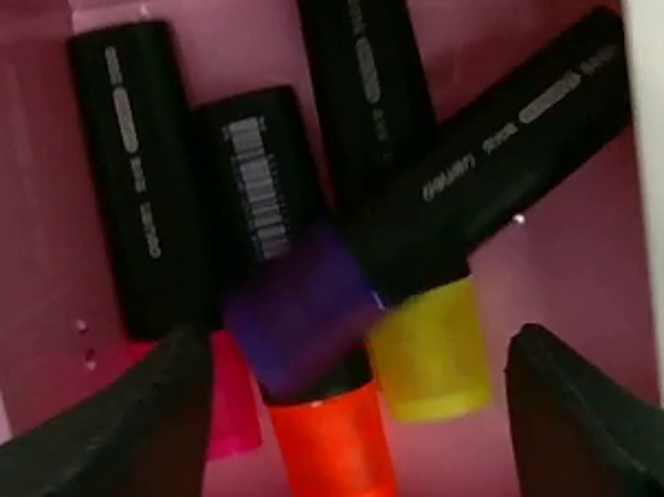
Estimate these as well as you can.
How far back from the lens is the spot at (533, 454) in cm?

12.7

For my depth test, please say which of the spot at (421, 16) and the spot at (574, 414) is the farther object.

spot at (421, 16)

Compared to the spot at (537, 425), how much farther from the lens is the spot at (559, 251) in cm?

8.8

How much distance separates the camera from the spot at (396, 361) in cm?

20.3

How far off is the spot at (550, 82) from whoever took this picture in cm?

17.5

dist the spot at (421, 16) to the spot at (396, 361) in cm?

8.0

